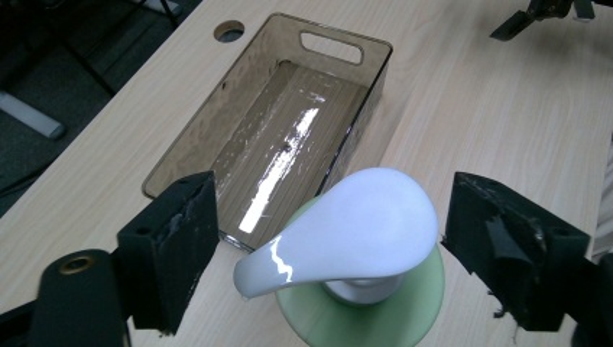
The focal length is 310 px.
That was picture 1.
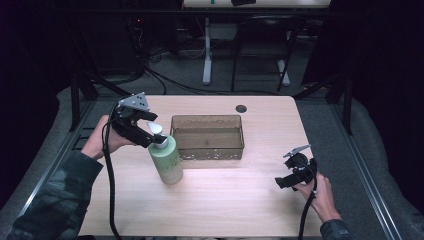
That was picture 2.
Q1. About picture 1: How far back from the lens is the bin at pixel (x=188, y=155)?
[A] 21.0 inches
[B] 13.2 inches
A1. B

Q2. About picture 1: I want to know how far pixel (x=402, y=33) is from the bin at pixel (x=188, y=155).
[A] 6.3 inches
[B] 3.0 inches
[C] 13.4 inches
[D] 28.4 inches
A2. C

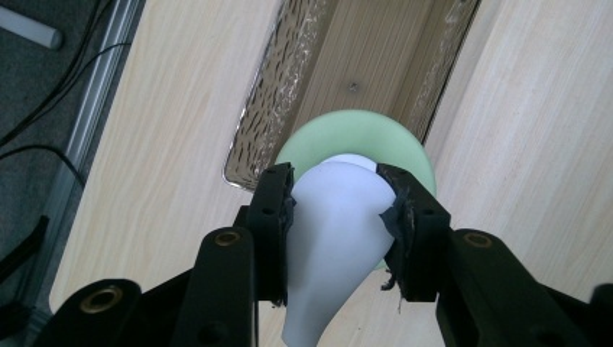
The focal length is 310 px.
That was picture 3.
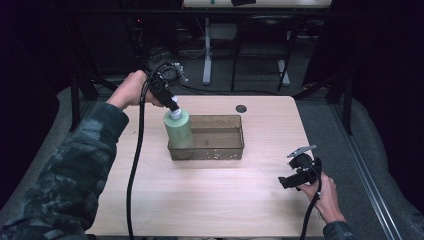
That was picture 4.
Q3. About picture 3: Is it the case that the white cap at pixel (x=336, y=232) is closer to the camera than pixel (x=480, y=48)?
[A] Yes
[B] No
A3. A

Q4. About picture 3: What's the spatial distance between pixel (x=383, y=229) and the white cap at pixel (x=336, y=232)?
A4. 0.6 inches

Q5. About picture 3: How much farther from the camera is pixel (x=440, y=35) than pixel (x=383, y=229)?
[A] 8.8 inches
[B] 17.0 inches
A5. A

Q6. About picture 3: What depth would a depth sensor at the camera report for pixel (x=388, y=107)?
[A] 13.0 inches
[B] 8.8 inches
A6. A

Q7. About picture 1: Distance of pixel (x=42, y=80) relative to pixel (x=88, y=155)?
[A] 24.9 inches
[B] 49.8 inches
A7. B

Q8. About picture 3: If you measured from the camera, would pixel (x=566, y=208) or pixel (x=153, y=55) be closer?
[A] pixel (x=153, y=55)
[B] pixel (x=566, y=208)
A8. B

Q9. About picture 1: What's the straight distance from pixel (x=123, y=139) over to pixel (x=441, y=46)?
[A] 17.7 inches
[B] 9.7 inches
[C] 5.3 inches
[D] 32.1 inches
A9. A

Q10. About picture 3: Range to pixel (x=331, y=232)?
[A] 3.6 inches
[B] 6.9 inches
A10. A

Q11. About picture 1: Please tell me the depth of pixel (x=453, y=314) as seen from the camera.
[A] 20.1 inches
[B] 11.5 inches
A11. B

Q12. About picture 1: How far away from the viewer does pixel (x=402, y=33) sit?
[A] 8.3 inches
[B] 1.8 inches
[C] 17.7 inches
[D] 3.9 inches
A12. C

